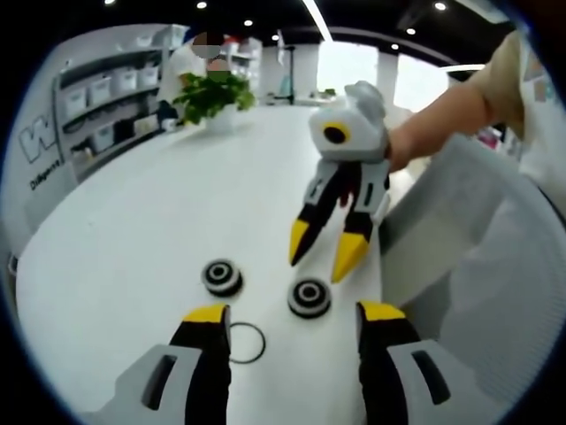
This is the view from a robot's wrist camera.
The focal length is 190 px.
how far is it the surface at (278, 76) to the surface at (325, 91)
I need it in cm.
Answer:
About 130.1 cm.
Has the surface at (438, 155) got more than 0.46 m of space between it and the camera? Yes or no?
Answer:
no
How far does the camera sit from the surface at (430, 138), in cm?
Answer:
About 20.4 cm from the camera.
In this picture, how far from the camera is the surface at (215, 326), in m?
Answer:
0.080 m, roughly.
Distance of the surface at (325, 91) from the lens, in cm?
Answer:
Approximately 333.6 cm.
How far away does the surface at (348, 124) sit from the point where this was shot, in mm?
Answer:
Depth: 150 mm.
